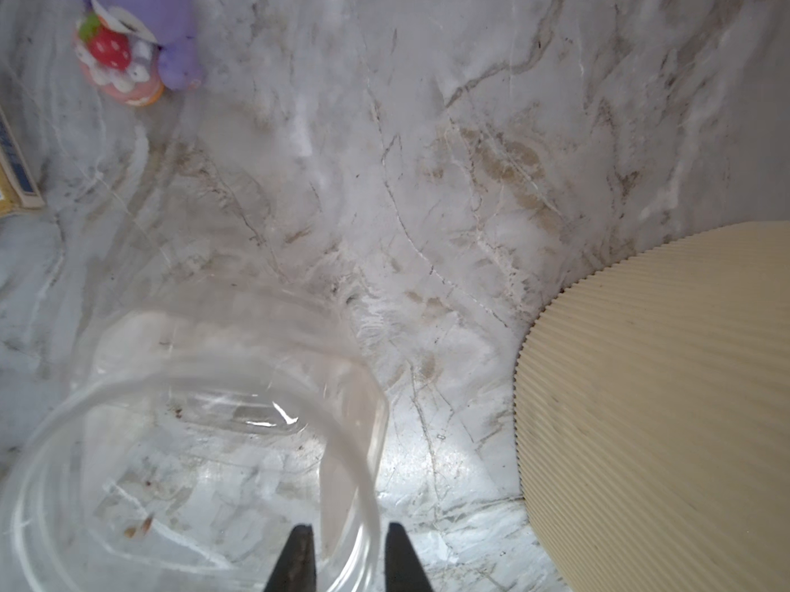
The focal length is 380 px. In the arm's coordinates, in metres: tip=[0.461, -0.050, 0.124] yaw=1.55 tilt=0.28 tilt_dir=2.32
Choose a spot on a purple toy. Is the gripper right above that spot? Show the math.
Purple toy: at (142, 5)
Where the gripper would land: (310, 373)
Gap right in the picture ≈ -0.048 m
Gap up in the picture ≈ 0.128 m
Picture right, in the arm's axes = (cos(yaw), sin(yaw)) = (cos(1.55), sin(1.55)) = (0.021, 1.000)
Picture up, in the arm's axes = (-sin(yaw), cos(yaw)) = (-1.000, 0.021)
Move = gap right · picture right + gap up · picture up = -0.048 · (0.021, 1.000) + 0.128 · (-1.000, 0.021) = (-0.129, -0.045) m
New position = tip + move = (0.461, -0.050) + (-0.129, -0.045) = (0.332, -0.095) m
Length of the move = √((-0.129)² + (-0.045)²) = 0.137 m
Lined up (within 0.02 m)? 0.137 ≥ 0.02, so no
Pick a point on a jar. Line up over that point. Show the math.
Jar: at (214, 435)
Where the gripper would land: (310, 373)
Gap right in the picture ≈ -0.049 m
Gap up in the picture ≈ -0.025 m
Picture right, in the arm's axes = (cos(yaw), sin(yaw)) = (cos(1.55), sin(1.55)) = (0.021, 1.000)
Picture up, in the arm's axes = (-sin(yaw), cos(yaw)) = (-1.000, 0.021)
Move = gap right · picture right + gap up · picture up = -0.049 · (0.021, 1.000) + (-0.025) · (-1.000, 0.021) = (0.024, -0.050) m
New position = tip + move = (0.461, -0.050) + (0.024, -0.050) = (0.485, -0.100) m
Length of the move = √(0.024² + (-0.050)²) = 0.055 m
Lined up before the move (within 0.02 m)? 0.055 ≥ 0.02, so no
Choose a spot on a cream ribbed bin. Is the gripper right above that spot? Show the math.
Cream ribbed bin: at (707, 383)
Where the gripper would land: (310, 373)
Gap right in the picture ≈ 0.120 m
Gap up in the picture ≈ 0.024 m (measured in the arm's xy plane; from this camera angle, the point appears below the landing spot)
Picture right, in the arm's axes = (cos(yaw), sin(yaw)) = (cos(1.55), sin(1.55)) = (0.021, 1.000)
Picture up, in the arm's axes = (-sin(yaw), cos(yaw)) = (-1.000, 0.021)
Move = gap right · picture right + gap up · picture up = 0.120 · (0.021, 1.000) + 0.024 · (-1.000, 0.021) = (-0.021, 0.121) m
New position = tip + move = (0.461, -0.050) + (-0.021, 0.121) = (0.440, 0.071) m
Length of the move = √((-0.021)² + 0.121²) = 0.123 m
Lined up (within 0.02 m)? 0.123 ≥ 0.02, so no
